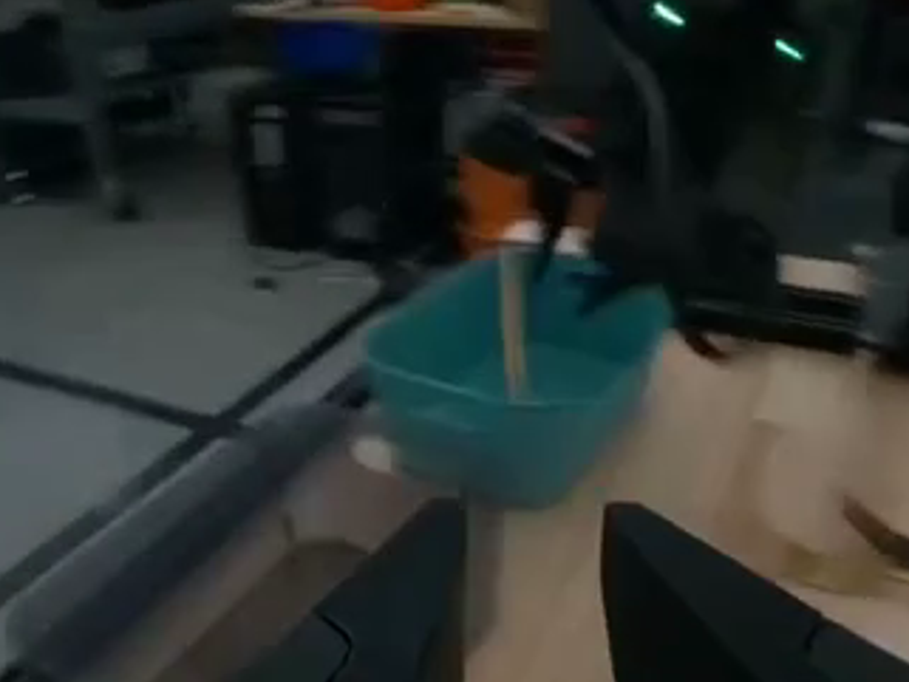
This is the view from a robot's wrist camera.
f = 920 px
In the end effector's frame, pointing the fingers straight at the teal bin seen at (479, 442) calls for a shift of 0.003m left and 0.140m down.
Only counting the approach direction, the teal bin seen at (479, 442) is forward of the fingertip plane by 0.364m.
